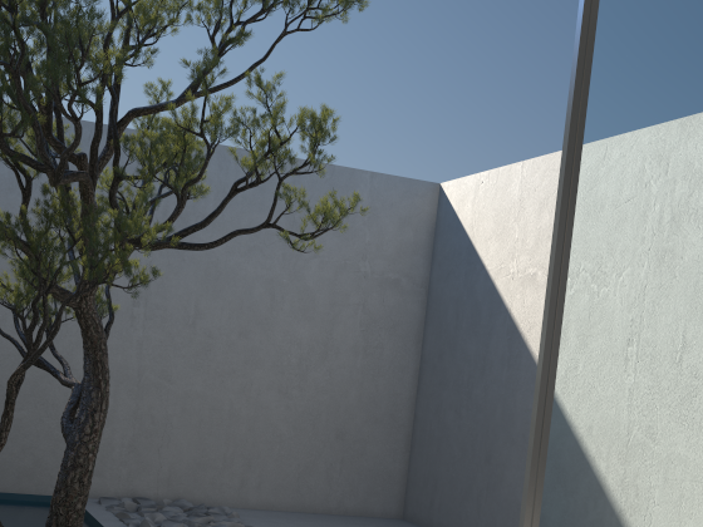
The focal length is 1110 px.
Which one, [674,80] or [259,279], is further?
[259,279]

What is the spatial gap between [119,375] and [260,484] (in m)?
1.40

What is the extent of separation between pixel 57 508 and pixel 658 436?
3130mm

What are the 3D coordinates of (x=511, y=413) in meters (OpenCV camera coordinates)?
(1.10, 1.04, 7.69)

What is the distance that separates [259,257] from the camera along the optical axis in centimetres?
861

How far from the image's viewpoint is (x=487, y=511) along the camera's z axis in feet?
25.5

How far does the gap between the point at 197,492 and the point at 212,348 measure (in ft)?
3.65

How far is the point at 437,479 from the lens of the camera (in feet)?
27.9

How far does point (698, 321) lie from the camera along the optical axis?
9.50 ft

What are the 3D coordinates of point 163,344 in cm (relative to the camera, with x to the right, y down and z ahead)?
(-141, 60, 827)

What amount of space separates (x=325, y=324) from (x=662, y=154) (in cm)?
604

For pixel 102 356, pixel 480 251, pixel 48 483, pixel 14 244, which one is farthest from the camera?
pixel 480 251

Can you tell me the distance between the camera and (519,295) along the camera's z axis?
7846mm

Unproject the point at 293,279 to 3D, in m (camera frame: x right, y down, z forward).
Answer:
(-0.46, 0.12, 8.71)

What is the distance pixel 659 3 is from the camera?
9.48 ft

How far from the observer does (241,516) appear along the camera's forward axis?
26.1 ft

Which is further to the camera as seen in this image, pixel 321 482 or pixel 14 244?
pixel 321 482

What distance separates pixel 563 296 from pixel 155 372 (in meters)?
5.90

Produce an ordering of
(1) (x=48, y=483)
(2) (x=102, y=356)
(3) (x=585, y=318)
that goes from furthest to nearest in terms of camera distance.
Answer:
1. (1) (x=48, y=483)
2. (2) (x=102, y=356)
3. (3) (x=585, y=318)

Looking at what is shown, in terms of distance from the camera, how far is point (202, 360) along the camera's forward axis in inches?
330

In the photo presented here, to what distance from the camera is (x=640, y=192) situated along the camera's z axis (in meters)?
2.85

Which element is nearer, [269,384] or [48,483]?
[48,483]

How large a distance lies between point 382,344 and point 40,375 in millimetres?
2722
